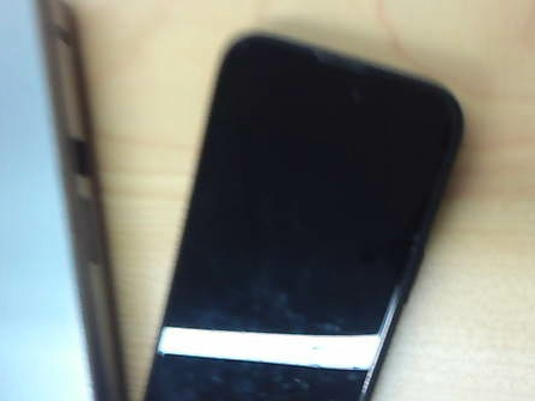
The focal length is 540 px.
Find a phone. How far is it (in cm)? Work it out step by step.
Location: (306, 271)
Endpoints: (177, 259), (401, 311)
Size in pixels = sqrt((401 - 177)^2 + (311 - 259)^2) = 230 px
Actual size: about 8.1 cm
Distance = focal length * actual size / size in pixels = 540 * 8.1 / 230 = 19.0 cm
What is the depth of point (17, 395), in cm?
22.5
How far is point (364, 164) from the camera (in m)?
0.166
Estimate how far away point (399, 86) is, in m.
0.158
